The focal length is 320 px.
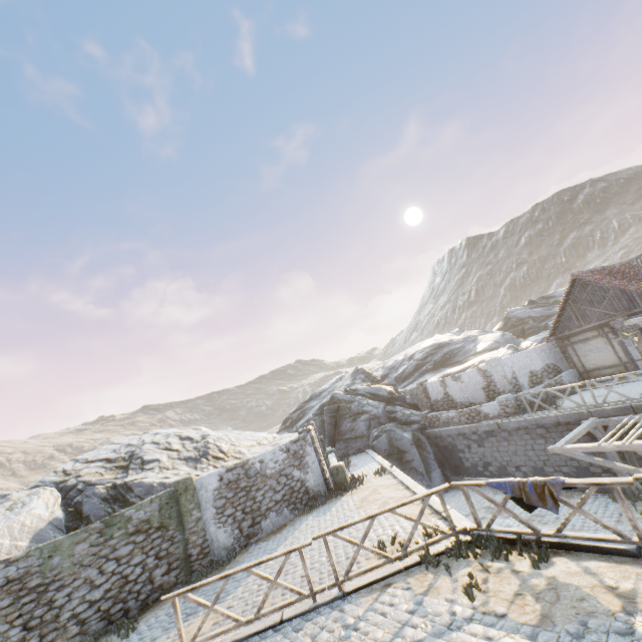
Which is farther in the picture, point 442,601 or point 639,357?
point 639,357

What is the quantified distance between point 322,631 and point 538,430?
14.4 meters

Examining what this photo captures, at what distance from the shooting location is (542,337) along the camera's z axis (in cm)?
3008

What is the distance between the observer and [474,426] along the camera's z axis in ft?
61.3

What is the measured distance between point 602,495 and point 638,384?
17.8 feet

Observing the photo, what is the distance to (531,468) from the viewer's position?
16.1 meters

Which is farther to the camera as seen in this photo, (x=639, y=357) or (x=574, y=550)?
(x=639, y=357)

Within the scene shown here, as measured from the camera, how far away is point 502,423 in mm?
17219

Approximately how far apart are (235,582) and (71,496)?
11351mm

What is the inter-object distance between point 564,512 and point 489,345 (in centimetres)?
2035

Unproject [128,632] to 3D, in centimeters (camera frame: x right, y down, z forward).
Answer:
(-520, 844, 870)

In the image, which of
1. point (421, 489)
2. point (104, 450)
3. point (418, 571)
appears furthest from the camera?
point (104, 450)

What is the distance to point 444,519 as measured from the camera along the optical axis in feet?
28.5

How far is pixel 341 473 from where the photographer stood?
49.3 ft

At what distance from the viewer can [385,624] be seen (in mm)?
5730

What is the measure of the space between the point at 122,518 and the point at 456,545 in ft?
33.9

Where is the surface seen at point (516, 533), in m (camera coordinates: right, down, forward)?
(4.08, 4.43, 6.71)

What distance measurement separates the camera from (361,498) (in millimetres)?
13055

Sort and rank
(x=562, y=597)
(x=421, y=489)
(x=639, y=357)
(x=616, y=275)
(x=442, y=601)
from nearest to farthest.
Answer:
1. (x=562, y=597)
2. (x=442, y=601)
3. (x=421, y=489)
4. (x=639, y=357)
5. (x=616, y=275)

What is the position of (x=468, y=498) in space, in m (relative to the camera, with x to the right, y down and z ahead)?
(3.45, 4.12, 7.48)

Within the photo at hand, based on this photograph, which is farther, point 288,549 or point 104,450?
point 104,450

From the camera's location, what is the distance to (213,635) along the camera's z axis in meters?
6.86

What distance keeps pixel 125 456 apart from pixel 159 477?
7.35 meters
